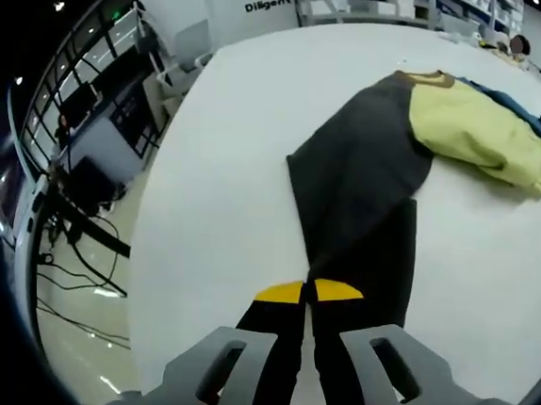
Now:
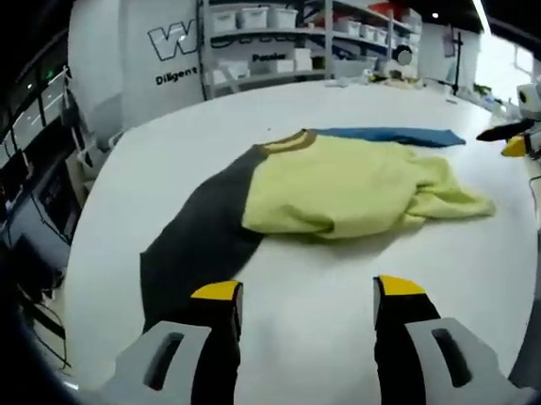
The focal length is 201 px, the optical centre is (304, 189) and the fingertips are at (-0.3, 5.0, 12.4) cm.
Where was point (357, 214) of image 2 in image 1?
[519, 164]
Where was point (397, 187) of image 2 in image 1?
[532, 155]
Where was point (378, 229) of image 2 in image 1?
[526, 183]
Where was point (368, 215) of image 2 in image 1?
[523, 167]
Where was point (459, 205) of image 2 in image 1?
out of view
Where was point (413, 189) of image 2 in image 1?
out of view
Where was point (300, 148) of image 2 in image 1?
[442, 86]
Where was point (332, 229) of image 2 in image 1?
[500, 168]
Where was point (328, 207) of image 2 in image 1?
[498, 147]
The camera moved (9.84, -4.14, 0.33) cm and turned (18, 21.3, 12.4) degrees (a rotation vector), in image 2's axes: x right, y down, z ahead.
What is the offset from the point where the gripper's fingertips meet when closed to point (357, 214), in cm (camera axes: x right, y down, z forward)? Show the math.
Same point in image 1: (519, 164)
Lens distortion: too large to triangulate
Estimated depth: about 17.4 cm
Right of the camera: about 4.7 cm
Down from the camera: about 2.3 cm
From the fingertips = (right, down, depth) - fingertips = (4.7, 2.3, 17.4) - (-0.3, 5.0, 12.4) = (5.0, -2.7, 5.0) cm
Between the fingers? no
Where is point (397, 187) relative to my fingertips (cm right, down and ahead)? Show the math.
Same point in image 1: (532, 155)
Lens distortion: too large to triangulate
Estimated depth: about 21.3 cm
Right of the camera: about 10.6 cm
Down from the camera: about -0.1 cm
From the fingertips = (right, down, depth) - fingertips = (10.6, -0.1, 21.3) - (-0.3, 5.0, 12.4) = (10.9, -5.1, 8.9) cm
Between the fingers? no
